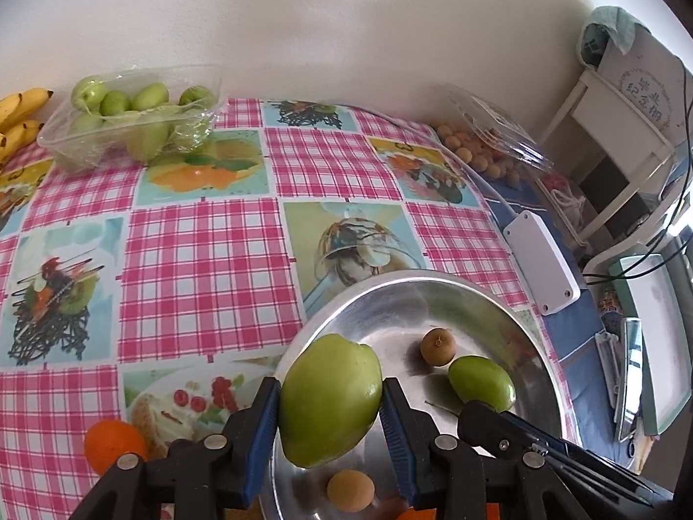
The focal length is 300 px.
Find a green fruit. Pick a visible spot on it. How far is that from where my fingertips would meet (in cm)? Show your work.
Where the fingertips would meet: pixel (326, 384), depth ≈ 13.1 cm
Green fruit: pixel (330, 394), depth ≈ 10.3 cm
Forward = object depth − fingertip depth = 10.3 − 13.1 = -2.8 cm
Right of the fingertips ≈ 0.2 cm
Down from the fingertips ≈ -0.3 cm
Total distance = √(forward² + right² + down²) = √((-2.8)² + 0.2² + (-0.3)²) = 2.8 cm
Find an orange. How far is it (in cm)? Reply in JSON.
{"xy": [109, 439], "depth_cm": 10.7}
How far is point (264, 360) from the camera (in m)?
0.18
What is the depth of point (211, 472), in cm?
6.6
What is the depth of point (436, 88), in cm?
35.0
